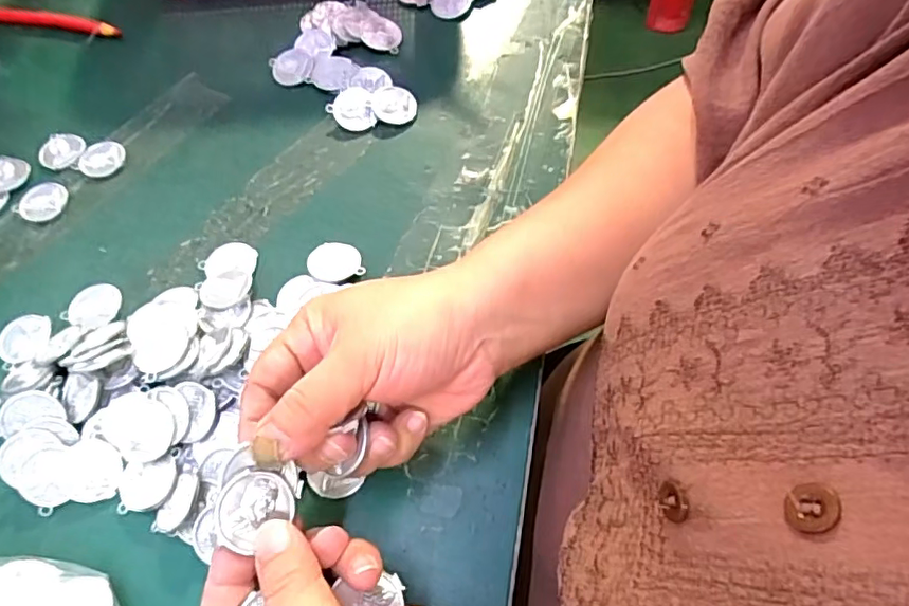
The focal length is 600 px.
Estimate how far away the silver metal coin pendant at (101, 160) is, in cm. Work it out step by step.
Edges: (78, 161), (126, 161)
Actual size ~ 3.2 cm
Size in the image = 126 - 78 = 48 px
Distance = focal length * actual size / size in the image = 600 * 3.2 / 48 = 40.0 cm
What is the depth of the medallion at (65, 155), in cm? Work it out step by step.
Edges: (37, 153), (83, 152)
Actual size ~ 3.1 cm
Size in the image = sqrt((83 - 37)**2 + (153 - 152)**2) = 46 px
Distance = focal length * actual size / size in the image = 600 * 3.1 / 46 = 40.4 cm
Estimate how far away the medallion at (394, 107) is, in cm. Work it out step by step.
Edges: (371, 106), (417, 107)
Actual size ~ 3.1 cm
Size in the image = sqrt((417 - 371)**2 + (107 - 106)**2) = 46 px
Distance = focal length * actual size / size in the image = 600 * 3.1 / 46 = 40.4 cm
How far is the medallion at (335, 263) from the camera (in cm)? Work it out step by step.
Edges: (306, 264), (363, 264)
Actual size ~ 3.3 cm
Size in the image = 363 - 306 = 57 px
Distance = focal length * actual size / size in the image = 600 * 3.3 / 57 = 34.7 cm
